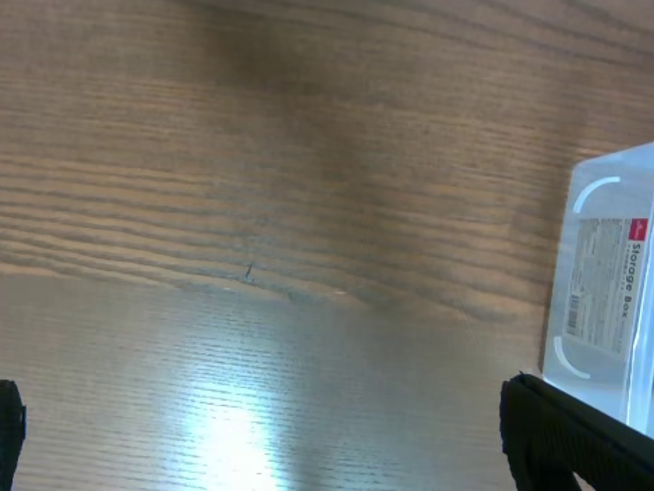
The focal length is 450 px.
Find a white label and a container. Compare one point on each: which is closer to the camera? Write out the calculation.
White label: at (600, 315), depth ≈ 25.7 cm
Container: at (631, 353), depth ≈ 22.7 cm
Compare the depths: 22.7 < 25.7
Answer: container
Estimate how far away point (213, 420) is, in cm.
32.5
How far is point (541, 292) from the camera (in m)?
0.33
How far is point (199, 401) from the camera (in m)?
0.32
